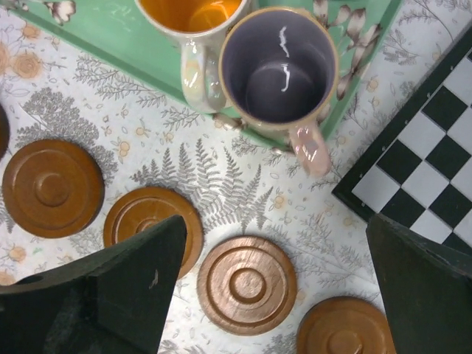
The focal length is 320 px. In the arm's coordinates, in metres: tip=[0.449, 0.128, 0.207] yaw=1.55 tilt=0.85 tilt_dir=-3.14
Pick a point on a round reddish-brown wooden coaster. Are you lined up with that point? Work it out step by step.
Round reddish-brown wooden coaster: pixel (248, 276)
Going straight down, the gripper lands at: (283, 193)
Error right in the picture: about -0.040 m
Error up in the picture: about -0.091 m
Picture right, in the arm's axes = (cos(yaw), sin(yaw)) = (cos(1.55), sin(1.55)) = (0.021, 1.000)
Picture up, in the arm's axes = (-sin(yaw), cos(yaw)) = (-1.000, 0.021)
Move = error right * picture right + error up * picture up = -0.040 * (0.021, 1.000) + (-0.091) * (-1.000, 0.021) = (0.090, -0.042) m
New position = tip + move = (0.449, 0.128) + (0.090, -0.042) = (0.539, 0.086) m
Length of the move = sqrt(0.090^2 + (-0.042)^2) = 0.099 m
Lined up (within 0.02 m)? 0.099 >= 0.02, so no
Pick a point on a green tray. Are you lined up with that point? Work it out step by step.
Green tray: pixel (106, 29)
Going straight down, the gripper lands at: (283, 193)
Error right in the picture: about -0.194 m
Error up in the picture: about 0.180 m
Picture right, in the arm's axes = (cos(yaw), sin(yaw)) = (cos(1.55), sin(1.55)) = (0.021, 1.000)
Picture up, in the arm's axes = (-sin(yaw), cos(yaw)) = (-1.000, 0.021)
Move = error right * picture right + error up * picture up = -0.194 * (0.021, 1.000) + 0.180 * (-1.000, 0.021) = (-0.184, -0.190) m
New position = tip + move = (0.449, 0.128) + (-0.184, -0.190) = (0.265, -0.062) m
Length of the move = sqrt((-0.184)^2 + (-0.190)^2) = 0.264 m
Lined up (within 0.02 m)? 0.264 >= 0.02, so no
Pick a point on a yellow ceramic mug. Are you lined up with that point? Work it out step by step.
Yellow ceramic mug: pixel (195, 22)
Going straight down, the gripper lands at: (283, 193)
Error right in the picture: about -0.094 m
Error up in the picture: about 0.183 m
Picture right, in the arm's axes = (cos(yaw), sin(yaw)) = (cos(1.55), sin(1.55)) = (0.021, 1.000)
Picture up, in the arm's axes = (-sin(yaw), cos(yaw)) = (-1.000, 0.021)
Move = error right * picture right + error up * picture up = -0.094 * (0.021, 1.000) + 0.183 * (-1.000, 0.021) = (-0.185, -0.090) m
New position = tip + move = (0.449, 0.128) + (-0.185, -0.090) = (0.264, 0.038) m
Length of the move = sqrt((-0.185)^2 + (-0.090)^2) = 0.206 m
Lined up (within 0.02 m)? 0.206 >= 0.02, so no
